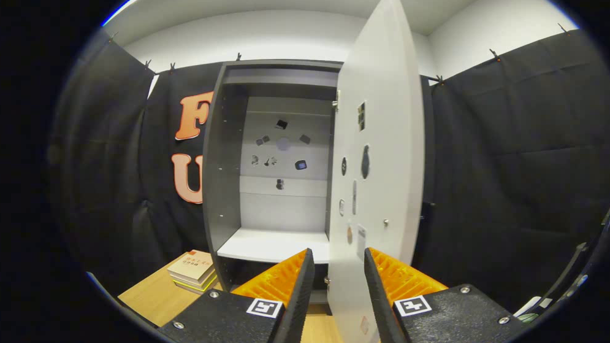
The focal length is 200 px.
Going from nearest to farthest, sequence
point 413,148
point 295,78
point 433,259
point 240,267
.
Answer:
point 413,148, point 295,78, point 240,267, point 433,259

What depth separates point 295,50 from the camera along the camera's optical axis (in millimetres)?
1098

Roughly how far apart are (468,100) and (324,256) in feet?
4.04

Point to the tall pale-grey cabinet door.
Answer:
(379,141)

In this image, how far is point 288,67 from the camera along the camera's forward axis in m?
0.50

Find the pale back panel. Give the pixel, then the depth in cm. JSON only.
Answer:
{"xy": [285, 201], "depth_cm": 74.6}

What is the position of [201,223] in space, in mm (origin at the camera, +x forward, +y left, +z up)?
(921, 550, -306)

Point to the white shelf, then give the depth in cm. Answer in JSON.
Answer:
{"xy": [273, 245], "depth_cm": 57.0}

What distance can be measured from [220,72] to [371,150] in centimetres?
51.2

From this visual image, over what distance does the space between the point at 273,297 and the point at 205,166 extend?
46.9cm

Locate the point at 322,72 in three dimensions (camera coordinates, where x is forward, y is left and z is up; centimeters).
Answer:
(50.1, -3.8, 32.0)

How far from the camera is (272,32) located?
43.40 inches

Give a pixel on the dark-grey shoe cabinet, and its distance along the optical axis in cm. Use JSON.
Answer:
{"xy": [221, 171], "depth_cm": 58.1}

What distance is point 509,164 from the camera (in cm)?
58.7

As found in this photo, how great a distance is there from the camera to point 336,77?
1.643 ft

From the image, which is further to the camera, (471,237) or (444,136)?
(444,136)

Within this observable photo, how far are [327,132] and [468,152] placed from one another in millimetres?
839

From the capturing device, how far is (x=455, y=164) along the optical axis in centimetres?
95.7

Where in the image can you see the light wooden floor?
(148, 300)

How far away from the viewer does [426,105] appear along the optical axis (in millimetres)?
1059

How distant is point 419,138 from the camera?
0.14 meters

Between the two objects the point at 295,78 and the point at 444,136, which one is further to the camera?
the point at 444,136
